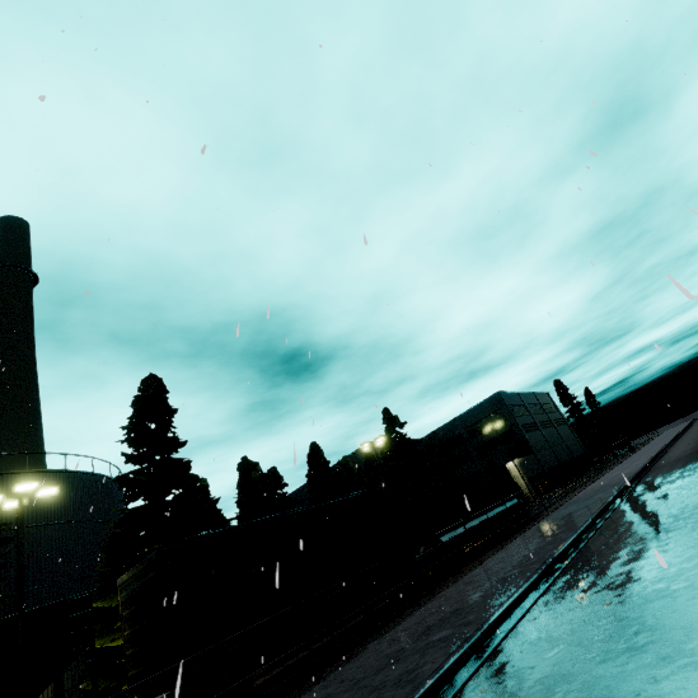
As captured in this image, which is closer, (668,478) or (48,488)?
(48,488)

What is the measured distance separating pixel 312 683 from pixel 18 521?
42.7 ft

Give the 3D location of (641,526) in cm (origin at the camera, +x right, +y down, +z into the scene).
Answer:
(975, 590, 1320)

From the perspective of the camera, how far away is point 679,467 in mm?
22595

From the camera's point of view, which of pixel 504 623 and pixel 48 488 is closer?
pixel 504 623

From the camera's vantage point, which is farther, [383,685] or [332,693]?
[332,693]

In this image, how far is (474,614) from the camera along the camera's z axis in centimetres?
1112

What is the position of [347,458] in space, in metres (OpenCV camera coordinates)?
(0.11, 14.82, 56.16)

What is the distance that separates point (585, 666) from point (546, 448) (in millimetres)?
62320

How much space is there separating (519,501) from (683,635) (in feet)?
80.4

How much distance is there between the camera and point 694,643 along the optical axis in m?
5.44

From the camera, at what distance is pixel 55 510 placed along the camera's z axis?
80.9 feet

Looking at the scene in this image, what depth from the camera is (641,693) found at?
16.4 ft

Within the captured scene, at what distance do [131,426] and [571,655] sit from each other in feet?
81.3

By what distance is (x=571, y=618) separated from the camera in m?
8.42

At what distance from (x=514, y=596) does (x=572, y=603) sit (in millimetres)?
1919

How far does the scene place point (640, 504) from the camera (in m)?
17.3

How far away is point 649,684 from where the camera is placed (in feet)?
16.7

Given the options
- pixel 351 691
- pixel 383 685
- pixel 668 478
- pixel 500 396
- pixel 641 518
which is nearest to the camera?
pixel 383 685

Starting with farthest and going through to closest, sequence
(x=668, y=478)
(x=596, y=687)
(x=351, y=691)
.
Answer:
(x=668, y=478), (x=351, y=691), (x=596, y=687)

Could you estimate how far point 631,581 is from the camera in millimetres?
8825

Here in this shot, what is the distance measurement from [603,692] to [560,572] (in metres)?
7.78

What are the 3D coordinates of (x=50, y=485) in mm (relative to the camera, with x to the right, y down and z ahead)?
(-12476, 5696, 18174)
